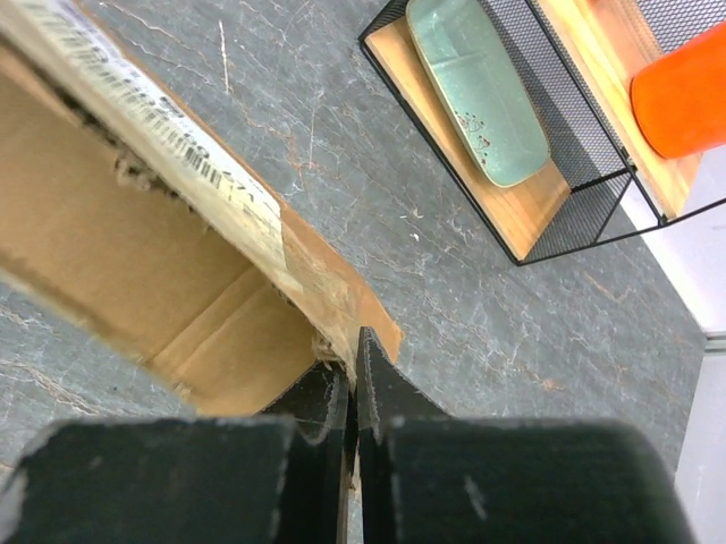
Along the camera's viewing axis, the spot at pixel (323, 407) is 3.2 inches out.
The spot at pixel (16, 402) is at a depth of 9.9 inches.
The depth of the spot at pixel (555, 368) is 19.8 inches.
